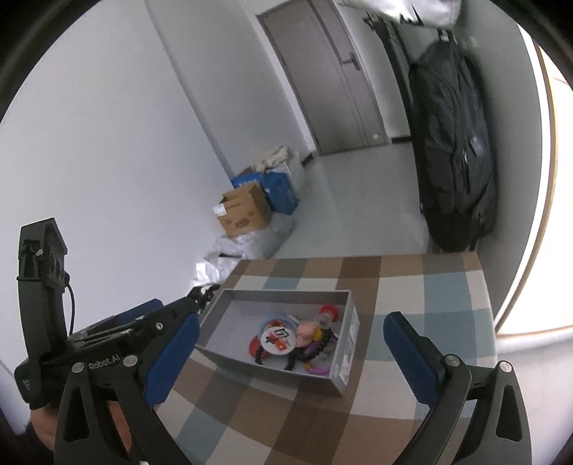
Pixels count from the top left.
Measured from the camera, point (273, 199) is 52.6 inches away.
Taking depth into account, point (374, 275) and point (374, 247) are 27.6 inches apart.
The actual distance between point (273, 199) and point (277, 74) is close to 65.9 inches.
Point (266, 247) sits 45.2 inches from the camera.
The range from the camera to point (205, 145) is 46.2 inches.
